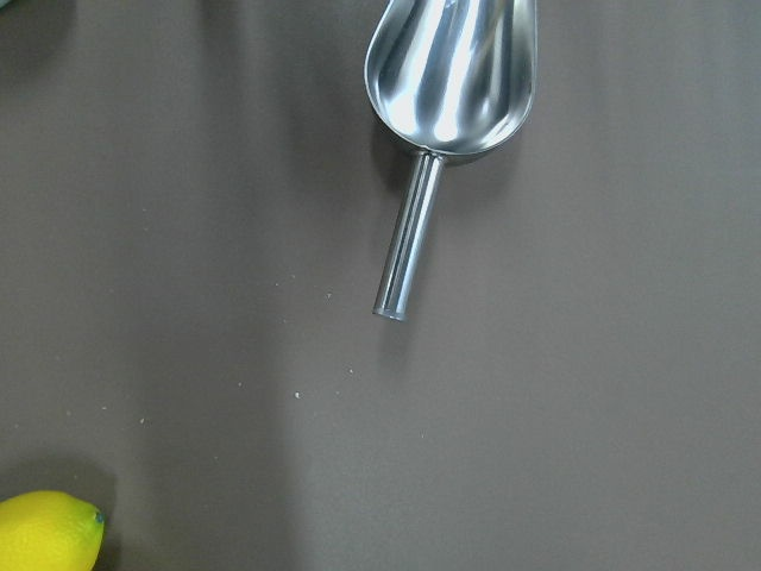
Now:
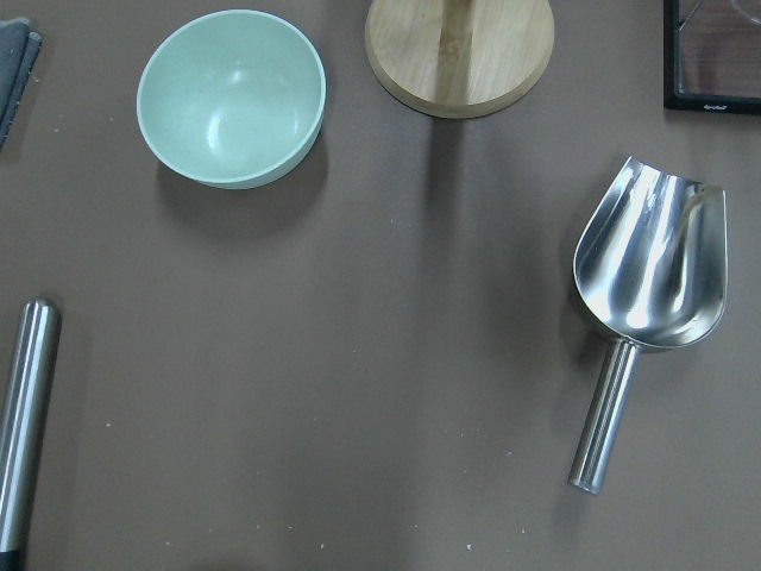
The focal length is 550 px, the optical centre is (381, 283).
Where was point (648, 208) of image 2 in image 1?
[451, 1]
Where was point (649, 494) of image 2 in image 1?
[475, 314]
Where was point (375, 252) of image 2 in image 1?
[151, 91]
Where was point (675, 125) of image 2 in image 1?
out of view
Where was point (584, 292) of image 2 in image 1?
[380, 105]
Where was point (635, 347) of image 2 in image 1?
[438, 159]
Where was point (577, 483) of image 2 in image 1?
[381, 312]
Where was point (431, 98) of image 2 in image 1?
out of view
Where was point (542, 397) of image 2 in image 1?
[359, 232]
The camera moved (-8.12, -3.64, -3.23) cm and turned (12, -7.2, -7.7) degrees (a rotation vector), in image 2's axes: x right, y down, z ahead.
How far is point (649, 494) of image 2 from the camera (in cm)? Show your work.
Same point in image 1: (475, 314)
Lens distortion: small
With the camera's turn undone = (475, 314) rotated by (-12, 7.2, 7.7) degrees = (540, 454)
Shift in x = 540 - 649 = -109 px
Pixels from centre = 540 - 381 = 159 px
Depth = (focal length * move right - pixels from centre * move ahead) / shift = (550 * (-8.12) - 159 * (-3.23)) / (-109) = (-4466 - (-513.57)) / (-109) = -3952.43 / (-109) = 36.3 cm
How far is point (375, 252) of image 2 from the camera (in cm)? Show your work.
Same point in image 1: (151, 91)
Lens distortion: small
With the camera's turn undone = (151, 91) rotated by (-12, 7.2, 7.7) degrees = (256, 196)
Shift in x = 256 - 375 = -119 px
Pixels from centre = 256 - 381 = -125 px
Depth = (focal length * move right - pixels from centre * move ahead) / shift = (550 * (-8.12) - (-125) * (-3.23)) / (-119) = (-4466 - 403.75) / (-119) = -4869.75 / (-119) = 40.9 cm
